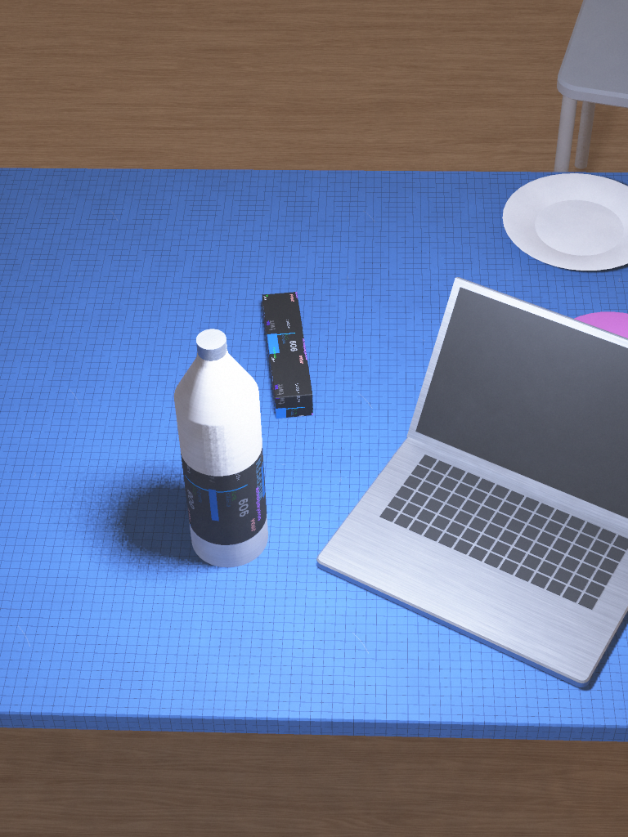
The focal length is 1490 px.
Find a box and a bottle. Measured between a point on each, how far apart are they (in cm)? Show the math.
Box: at (287, 355), depth ≈ 186.5 cm
Bottle: at (222, 455), depth ≈ 154.8 cm
Gap in the image plane ≈ 13.2 cm
Depth gap = 186.5 − 154.8 = 31.7 cm
Total distance = √(gap in the image plane² + depth gap²) = √(13.2² + 31.7²) = 34.3 cm
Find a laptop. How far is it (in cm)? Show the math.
Pixel: (512, 505)
Opposite edges: (452, 628), (592, 325)
Span in the image = √((592 − 452)² + (628 − 325)²) = 334 px
True span ≈ 37.6 cm
Distance from the camera = focal length × true span / span in the image = 1490 × 37.6 / 334 = 167.7 cm
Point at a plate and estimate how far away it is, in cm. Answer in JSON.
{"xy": [571, 221], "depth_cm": 209.1}
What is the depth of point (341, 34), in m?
3.709
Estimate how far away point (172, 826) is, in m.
2.219
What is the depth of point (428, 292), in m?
1.999
